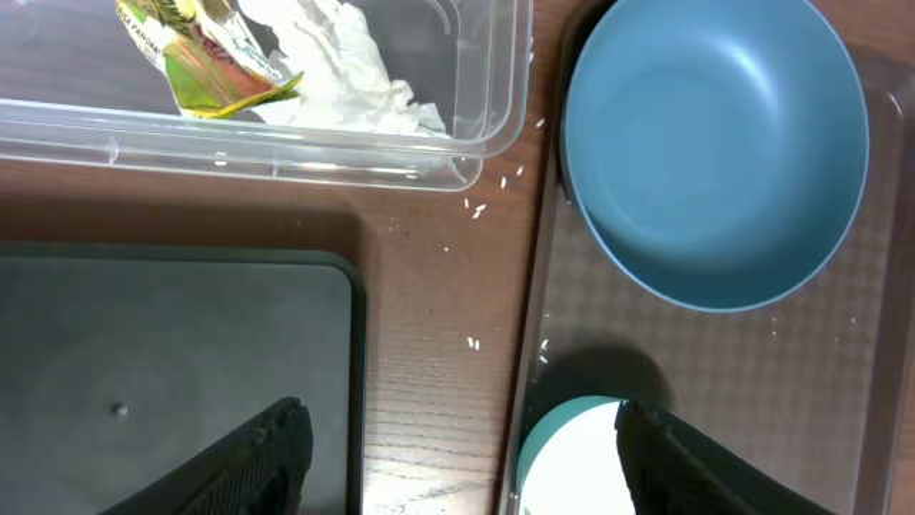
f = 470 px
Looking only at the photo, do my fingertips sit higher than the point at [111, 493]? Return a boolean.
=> true
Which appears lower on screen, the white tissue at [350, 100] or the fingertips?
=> the fingertips
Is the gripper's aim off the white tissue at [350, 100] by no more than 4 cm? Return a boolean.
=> false
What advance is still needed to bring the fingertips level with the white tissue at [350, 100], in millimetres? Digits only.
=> 162
